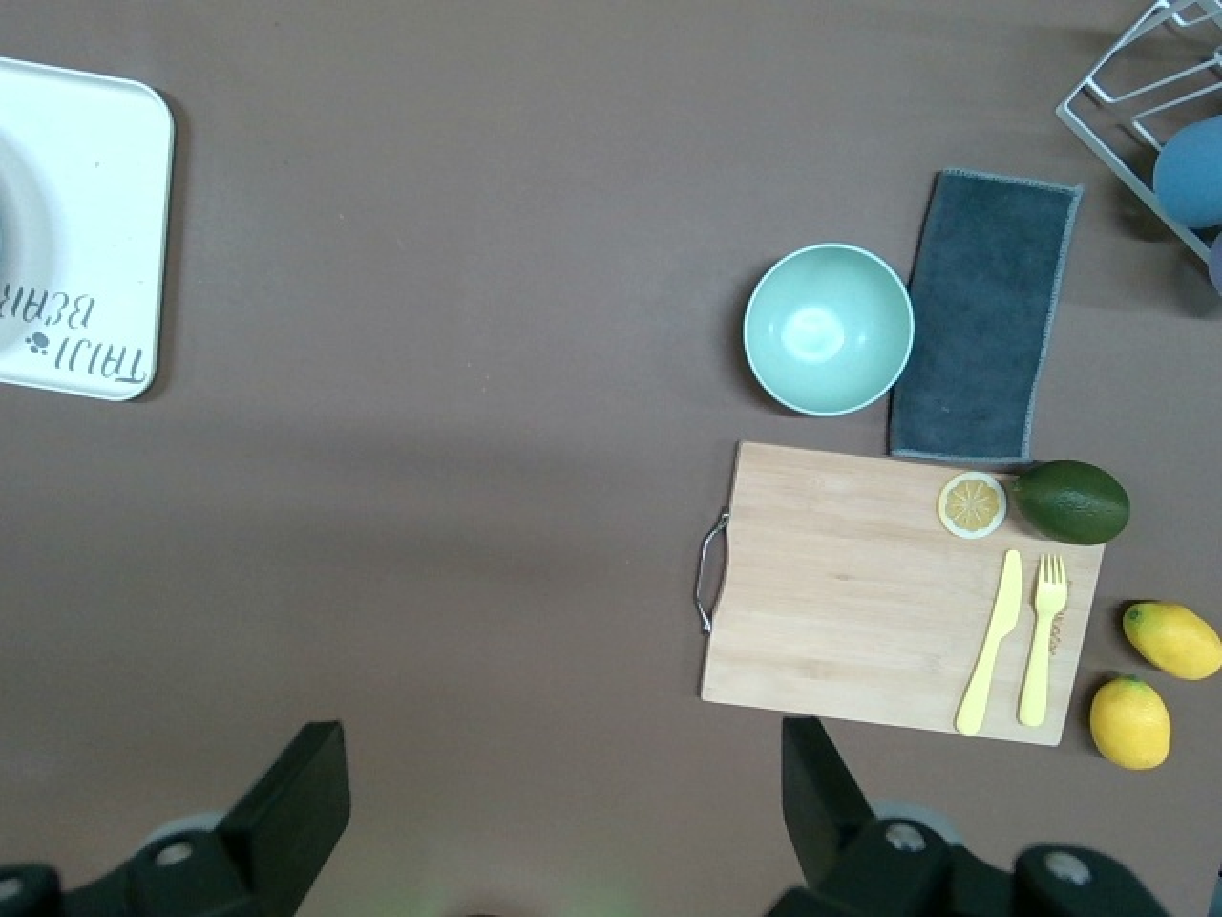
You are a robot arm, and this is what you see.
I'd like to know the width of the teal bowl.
around 13.1cm

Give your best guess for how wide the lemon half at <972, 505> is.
around 5.7cm

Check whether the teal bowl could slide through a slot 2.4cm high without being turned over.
no

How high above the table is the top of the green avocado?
around 7.0cm

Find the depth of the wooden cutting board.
around 64.4cm

